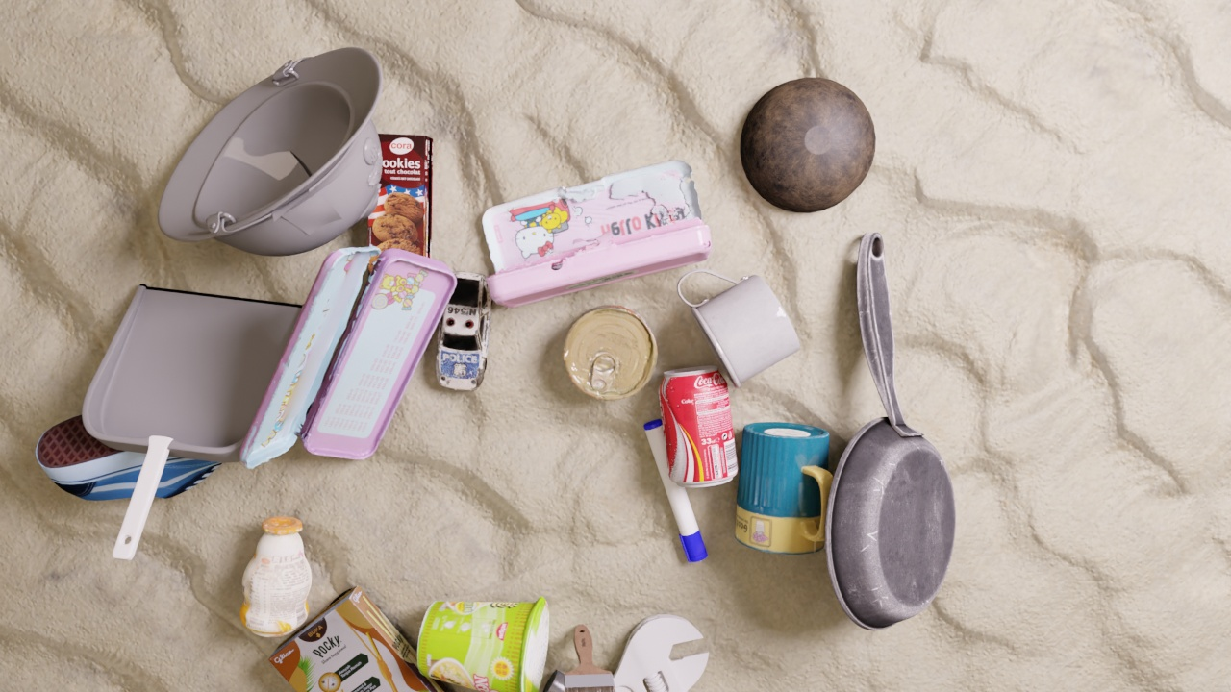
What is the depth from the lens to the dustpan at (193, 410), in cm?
77.7
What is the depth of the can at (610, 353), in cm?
82.0
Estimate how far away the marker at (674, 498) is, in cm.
84.8
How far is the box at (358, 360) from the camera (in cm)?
77.3
